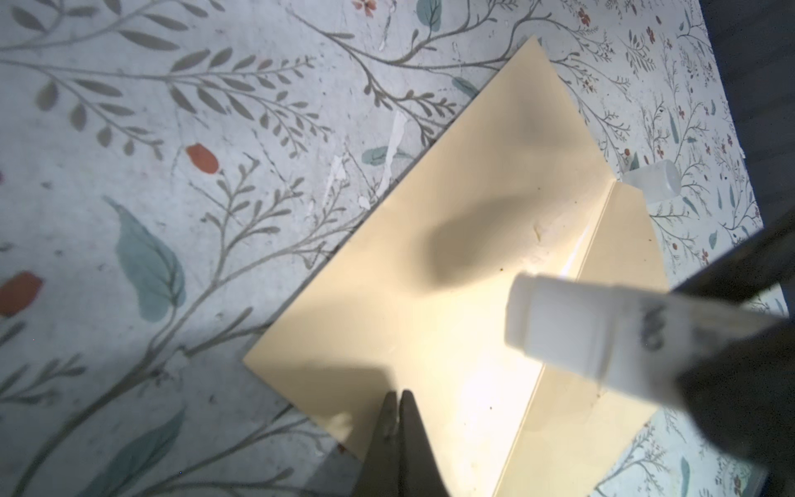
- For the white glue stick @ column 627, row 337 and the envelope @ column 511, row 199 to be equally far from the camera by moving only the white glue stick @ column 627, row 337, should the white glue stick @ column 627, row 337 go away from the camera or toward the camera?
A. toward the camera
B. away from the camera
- B
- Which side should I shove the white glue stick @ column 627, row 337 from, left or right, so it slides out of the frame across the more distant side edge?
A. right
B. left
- A
